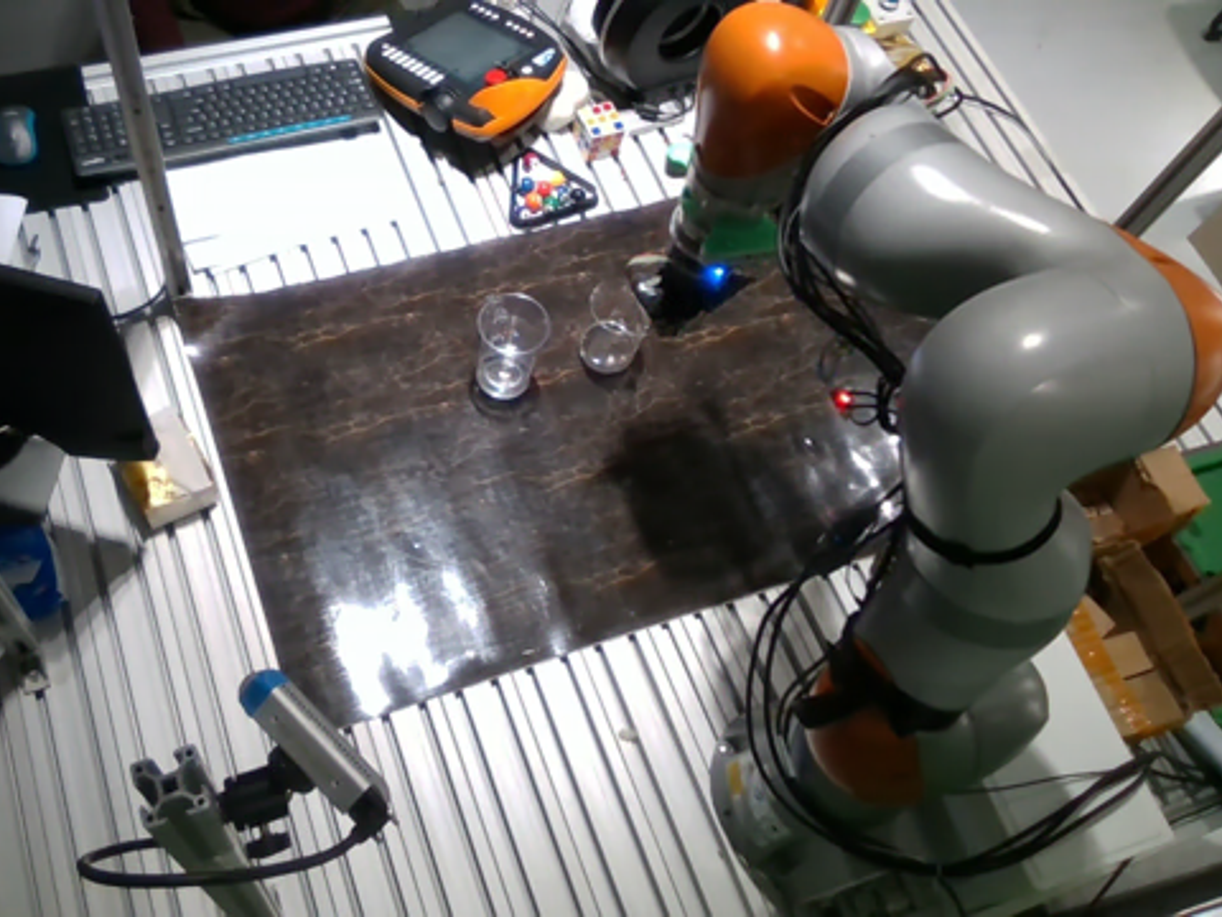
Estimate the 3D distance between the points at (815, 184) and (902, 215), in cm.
8.3
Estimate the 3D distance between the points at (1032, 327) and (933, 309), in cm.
14.7
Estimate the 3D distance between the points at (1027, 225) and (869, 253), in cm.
10.5
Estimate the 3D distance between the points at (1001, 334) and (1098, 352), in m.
0.055
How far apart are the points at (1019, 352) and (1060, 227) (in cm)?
14.4
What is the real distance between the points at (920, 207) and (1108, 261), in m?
0.130
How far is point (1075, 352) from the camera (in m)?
0.697
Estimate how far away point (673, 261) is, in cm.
121.7
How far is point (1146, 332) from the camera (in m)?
0.702
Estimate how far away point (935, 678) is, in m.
0.891
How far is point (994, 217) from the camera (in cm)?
80.5
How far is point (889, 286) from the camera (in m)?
0.851
